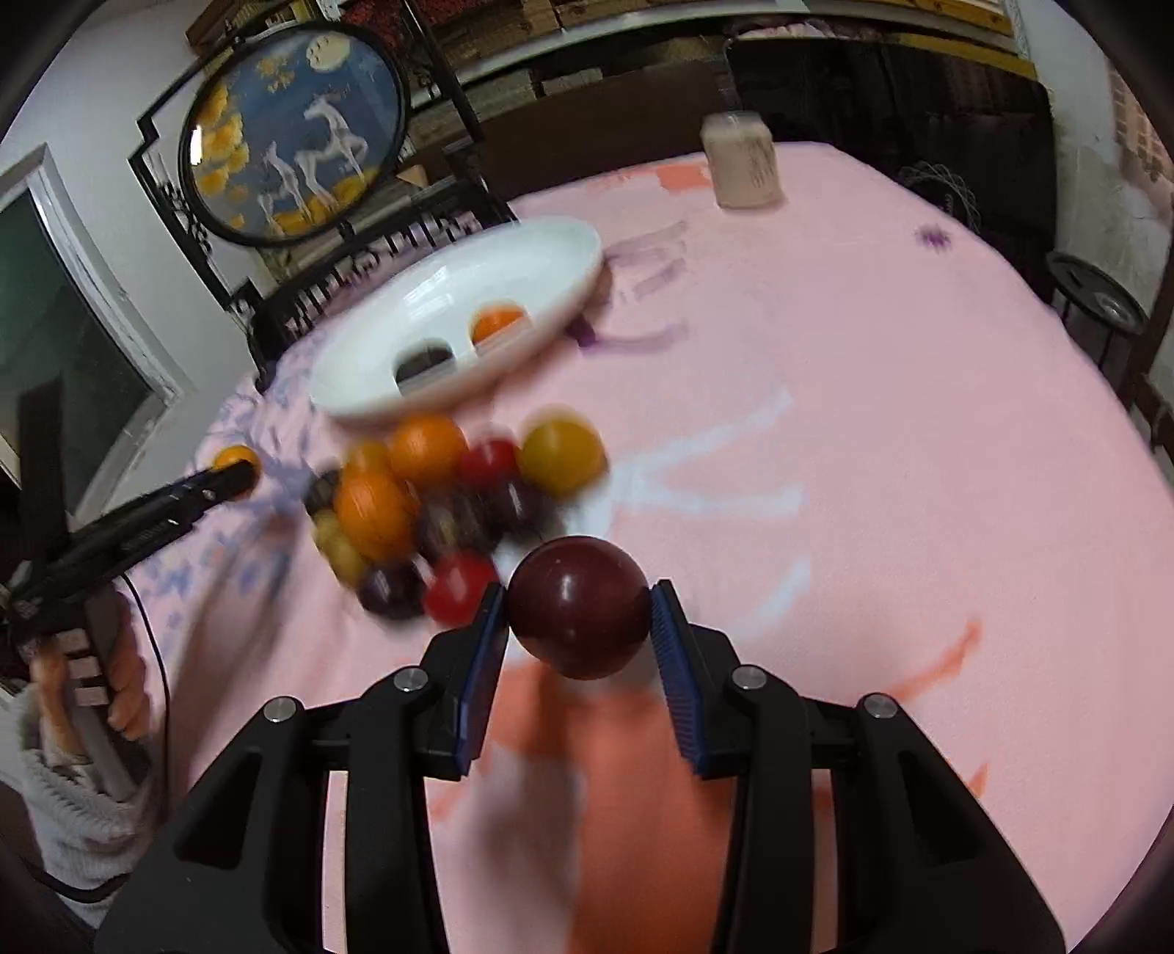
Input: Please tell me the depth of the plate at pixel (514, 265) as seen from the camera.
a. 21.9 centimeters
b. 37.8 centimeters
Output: b
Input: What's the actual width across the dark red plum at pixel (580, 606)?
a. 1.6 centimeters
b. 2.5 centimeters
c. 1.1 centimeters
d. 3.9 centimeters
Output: d
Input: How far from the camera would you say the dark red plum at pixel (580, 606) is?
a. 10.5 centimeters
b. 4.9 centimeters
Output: a
